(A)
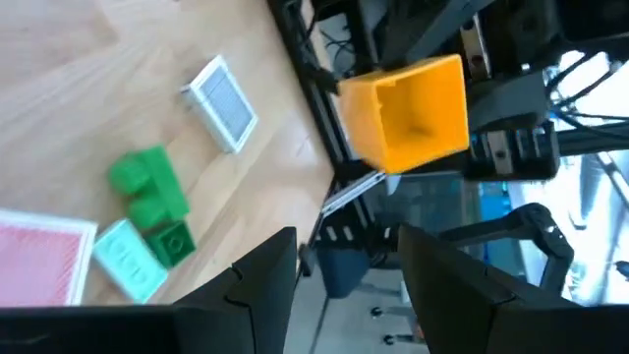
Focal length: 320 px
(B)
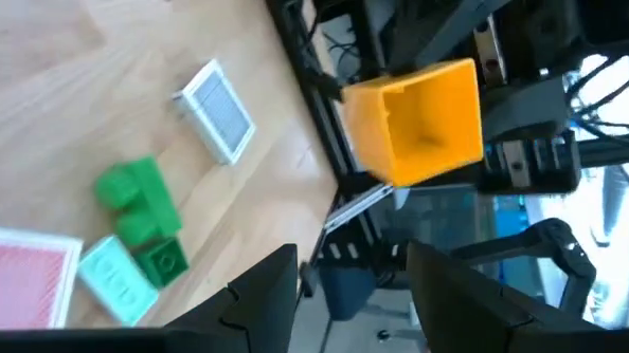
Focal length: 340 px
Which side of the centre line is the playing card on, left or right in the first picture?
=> left
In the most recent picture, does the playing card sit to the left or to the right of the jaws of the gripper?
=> left
